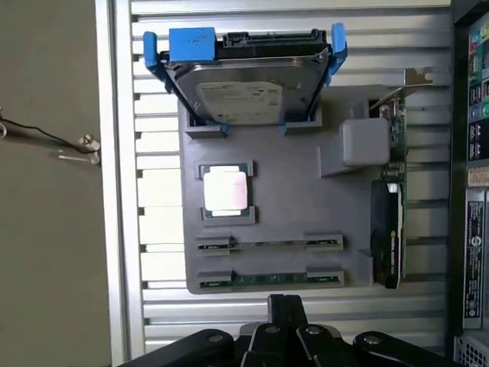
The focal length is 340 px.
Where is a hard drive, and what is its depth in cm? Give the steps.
Pixel: (244, 78)
Edge pixels: (158, 78), (333, 73)
Span in the image = √((333 − 158)² + (78 − 73)²) = 175 px
Actual span ≈ 11.2 cm
Depth = focal length × actual span / span in the image = 340 × 11.2 / 175 = 21.8 cm
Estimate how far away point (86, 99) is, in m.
1.18
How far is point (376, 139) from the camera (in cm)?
20.9
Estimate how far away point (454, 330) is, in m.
0.35
